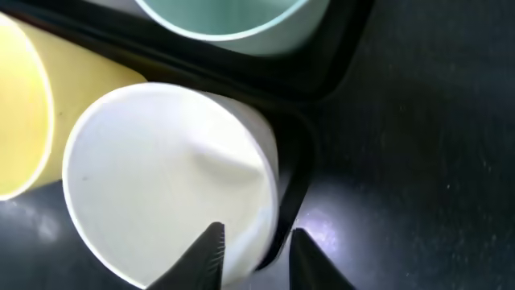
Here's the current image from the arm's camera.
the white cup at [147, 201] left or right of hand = Left.
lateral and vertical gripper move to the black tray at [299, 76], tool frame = 2.3 cm to the right, 4.0 cm up.
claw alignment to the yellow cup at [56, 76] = 7.4 cm to the left, 5.4 cm up.
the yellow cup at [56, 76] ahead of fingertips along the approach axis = 2.5 cm.
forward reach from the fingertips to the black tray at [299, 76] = 8.6 cm.
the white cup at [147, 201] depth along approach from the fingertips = 1.6 cm.
